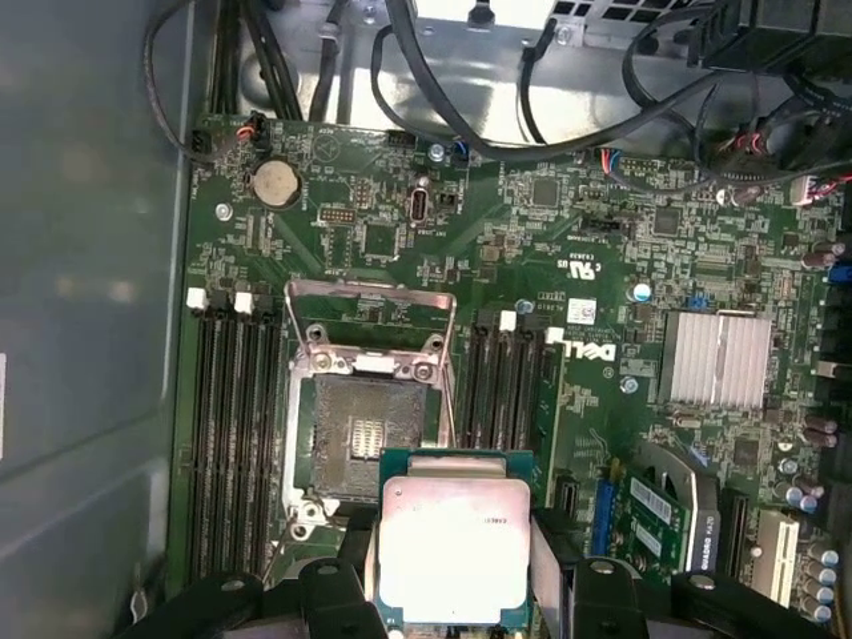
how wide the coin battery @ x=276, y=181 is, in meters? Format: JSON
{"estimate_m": 0.020}
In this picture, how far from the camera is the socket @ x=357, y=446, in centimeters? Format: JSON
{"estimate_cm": 24.7}
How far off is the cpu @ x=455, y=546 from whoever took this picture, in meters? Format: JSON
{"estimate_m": 0.149}
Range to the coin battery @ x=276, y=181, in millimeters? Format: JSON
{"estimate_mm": 236}
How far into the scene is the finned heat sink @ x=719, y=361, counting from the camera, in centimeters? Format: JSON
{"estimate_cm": 24.0}
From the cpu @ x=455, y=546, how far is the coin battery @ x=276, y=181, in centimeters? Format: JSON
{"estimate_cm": 17.2}
